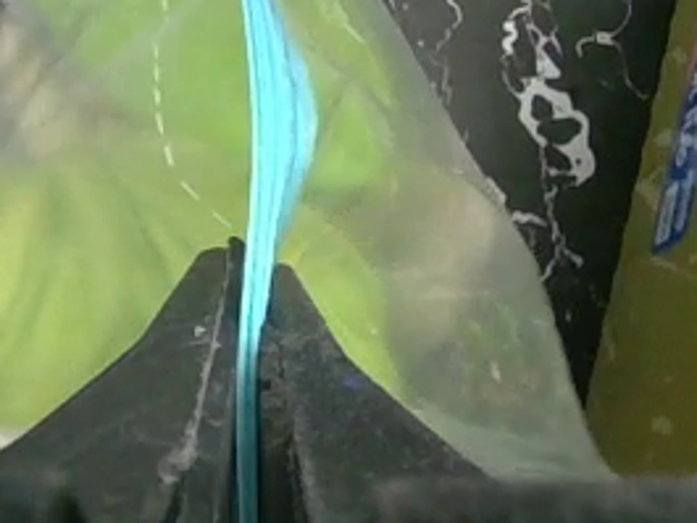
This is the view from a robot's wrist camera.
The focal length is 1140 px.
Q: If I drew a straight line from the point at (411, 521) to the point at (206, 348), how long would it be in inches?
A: 2.9 in
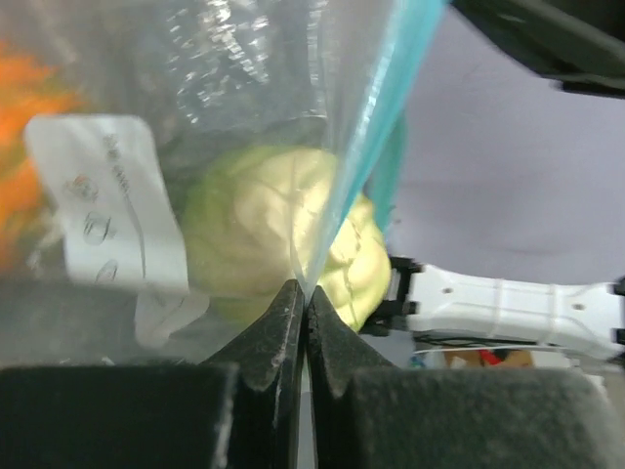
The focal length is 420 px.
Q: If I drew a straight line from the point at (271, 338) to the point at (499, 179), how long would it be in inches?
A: 24.8 in
